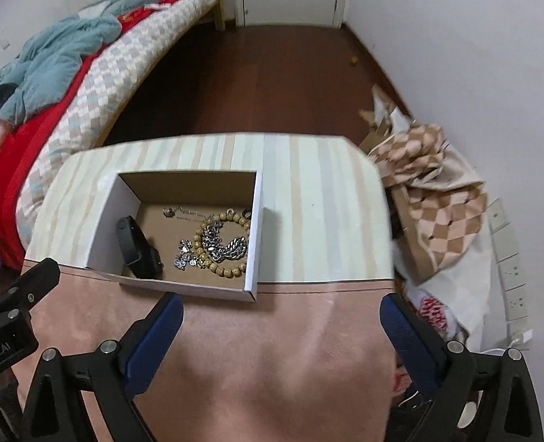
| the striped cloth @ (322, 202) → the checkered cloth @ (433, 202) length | 49.1 centimetres |
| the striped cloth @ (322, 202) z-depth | 30.4 centimetres |
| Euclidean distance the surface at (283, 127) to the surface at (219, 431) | 102.6 centimetres |
